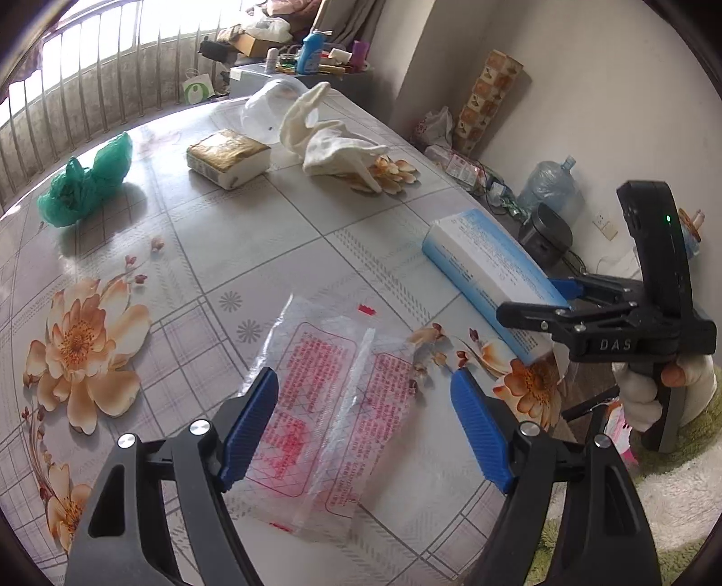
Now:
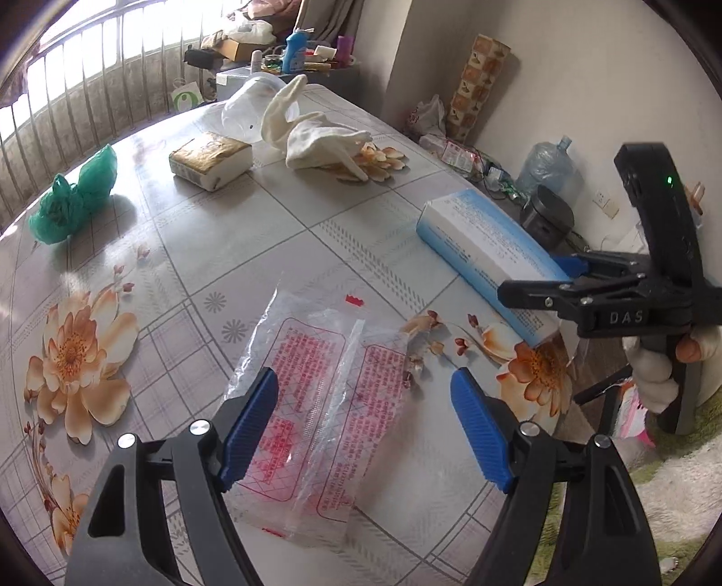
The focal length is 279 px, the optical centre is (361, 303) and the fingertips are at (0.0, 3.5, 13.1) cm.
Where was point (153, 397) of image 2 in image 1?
[164, 391]
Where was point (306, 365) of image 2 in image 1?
[319, 368]
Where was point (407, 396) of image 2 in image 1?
[411, 402]
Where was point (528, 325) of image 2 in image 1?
[523, 344]
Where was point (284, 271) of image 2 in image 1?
[299, 276]
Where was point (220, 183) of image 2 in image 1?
[237, 182]
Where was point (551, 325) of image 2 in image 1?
[545, 345]
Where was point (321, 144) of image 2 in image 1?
[341, 154]
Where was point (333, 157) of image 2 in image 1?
[350, 167]
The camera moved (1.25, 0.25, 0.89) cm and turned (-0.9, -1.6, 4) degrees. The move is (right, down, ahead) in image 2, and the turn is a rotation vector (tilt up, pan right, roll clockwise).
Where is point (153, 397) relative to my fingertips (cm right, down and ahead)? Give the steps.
In image 1: (164, 391)
Lens distortion: too large to triangulate
Depth by eye ≈ 11.3 cm
Right of the camera ≈ -11.3 cm
Down from the camera ≈ 5.1 cm
Offset = (right, down, depth) − fingertips = (-11.3, 5.1, 11.3) − (0.0, 3.5, 13.1) = (-11.3, 1.6, -1.8) cm
Is that point where the fingertips would close? no
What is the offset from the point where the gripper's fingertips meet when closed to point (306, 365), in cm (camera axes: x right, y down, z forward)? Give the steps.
In image 1: (319, 368)
Lens distortion: small
Corrected for the turn = (319, 368) rotated by (0.9, 1.6, -4) degrees = (332, 366)
Parallax in x = 332 − 306 = 26 px
Pixels from centre = 332 − 361 = -29 px
Depth = (focal length × move right − pixels from centre × move ahead) ÷ parallax = (279 × 1.25 − (-29) × 0.89) ÷ 26 = (348.75 − (-25.81)) ÷ 26 = 374.56 ÷ 26 = 14.4 cm
Right of the camera = (x − centre x) × depth ÷ focal length = (306 − 361) × 14.4 ÷ 279 = -2.8 cm
Down from the camera = (y − centre y) × depth ÷ focal length = (365 − 303) × 14.4 ÷ 279 = 3.2 cm
Offset = (right, down, depth) − fingertips = (-2.8, 3.2, 14.4) − (0.0, 3.5, 13.1) = (-2.8, -0.3, 1.3) cm
Is that point where the fingertips would close? maybe
